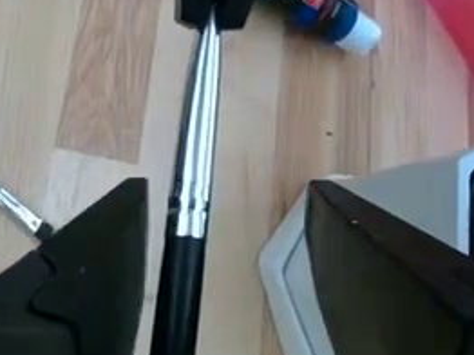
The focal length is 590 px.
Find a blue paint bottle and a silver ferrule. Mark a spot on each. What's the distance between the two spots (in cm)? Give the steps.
Blue paint bottle: pixel (324, 11), depth: about 36.6 cm
Silver ferrule: pixel (192, 187), depth: about 9.0 cm
Difference across the image: about 11.5 cm
Depth difference = 36.6 - 9.0 = 27.6 cm
Distance = sqrt(difference across the image^2 + depth difference^2) = sqrt(11.5^2 + 27.6^2) = 29.9 cm
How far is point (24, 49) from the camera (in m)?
0.307
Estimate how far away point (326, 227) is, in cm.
9.1
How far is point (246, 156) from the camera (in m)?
0.353
